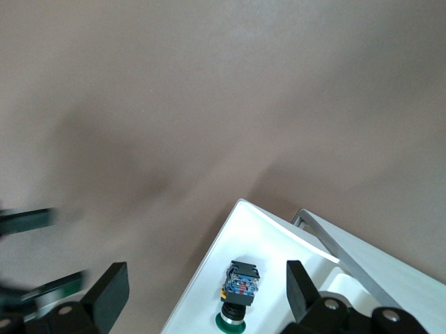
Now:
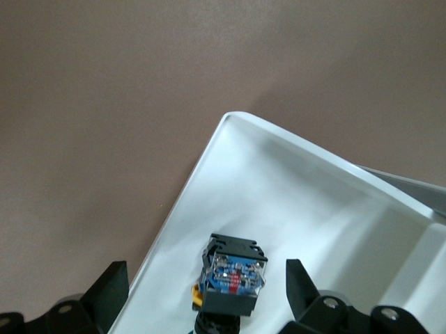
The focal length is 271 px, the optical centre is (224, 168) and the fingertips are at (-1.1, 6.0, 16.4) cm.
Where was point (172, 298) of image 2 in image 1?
[209, 294]
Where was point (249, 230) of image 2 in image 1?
[252, 260]
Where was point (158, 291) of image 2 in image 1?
[200, 288]
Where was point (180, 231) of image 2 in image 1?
[215, 258]
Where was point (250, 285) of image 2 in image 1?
[250, 290]
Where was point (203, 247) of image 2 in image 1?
[226, 267]
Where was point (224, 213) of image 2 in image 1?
[238, 250]
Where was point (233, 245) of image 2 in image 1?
[242, 268]
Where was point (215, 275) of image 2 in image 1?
[232, 284]
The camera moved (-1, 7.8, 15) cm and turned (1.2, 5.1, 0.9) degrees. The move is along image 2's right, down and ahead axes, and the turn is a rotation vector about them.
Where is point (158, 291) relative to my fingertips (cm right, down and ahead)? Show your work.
In image 1: (200, 288)
Lens distortion: small
Without the rotation = (200, 288) rotated by (-1.2, -5.1, -0.9) degrees = (177, 297)
Disparity in x = 177 − 158 = 19 px
Pixels from centre = 177 − 224 = -47 px
Depth = (focal length × move right − pixels from centre × move ahead) / disparity = (271 × (-1) − (-47) × 15) / 19 = (-271 − (-705)) / 19 = 434 / 19 = 22.8 cm
Right of the camera ≈ -5.6 cm
Down from the camera ≈ 10.5 cm
Offset = (right, down, depth) − fingertips = (-5.6, 10.5, 22.8) − (-1.1, 6.0, 16.4) = (-4.5, 4.5, 6.4) cm
Is that point where the fingertips would close? no
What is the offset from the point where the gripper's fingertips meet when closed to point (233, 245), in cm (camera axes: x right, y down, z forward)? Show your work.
In image 1: (242, 268)
Lens distortion: small
Without the rotation = (242, 268) rotated by (-1.2, -5.1, -0.9) degrees = (220, 274)
Disparity in y = 274 − 245 = 29 px
Pixels from centre = 274 − 168 = 106 px
Depth = (focal length × move down − pixels from centre × move ahead) / disparity = (271 × 7.8 − 106 × 15) / 29 = (2113.8 − 1590) / 29 = 523.8 / 29 = 18.1 cm
Right of the camera = (x − centre x) × depth / focal length = (233 − 224) × 18.1 / 271 = 0.6 cm
Down from the camera = (y − centre y) × depth / focal length = (245 − 168) × 18.1 / 271 = 5.1 cm
Offset = (right, down, depth) − fingertips = (0.6, 5.1, 18.1) − (-1.1, 6.0, 16.4) = (1.7, -0.9, 1.7) cm
Is that point where the fingertips would close? no
